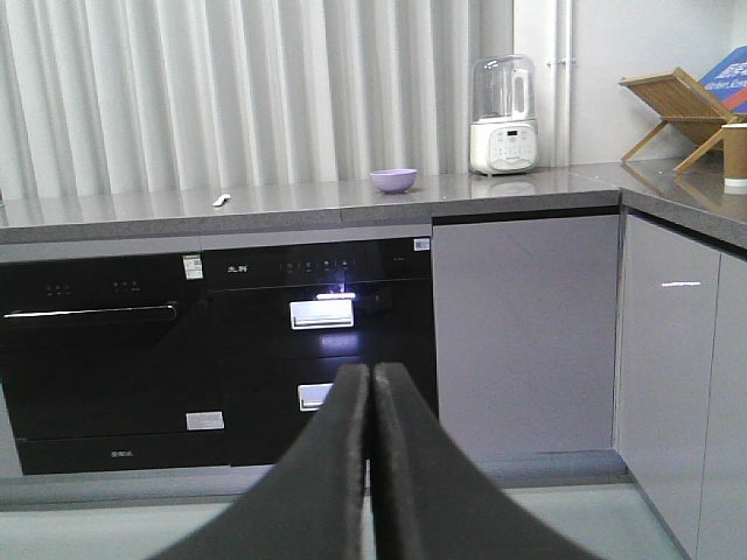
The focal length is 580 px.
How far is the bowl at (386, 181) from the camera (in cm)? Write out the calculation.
Actual span ≈ 11.1 cm
Opposite edges: (372, 181), (413, 181)
Span in the image = 413 − 372 = 41 px
Distance = focal length × actual span ÷ span in the image = 580 × 11.1 ÷ 41 = 157.0 cm
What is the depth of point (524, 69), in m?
1.765
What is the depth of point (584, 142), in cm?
196.6
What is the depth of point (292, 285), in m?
1.480
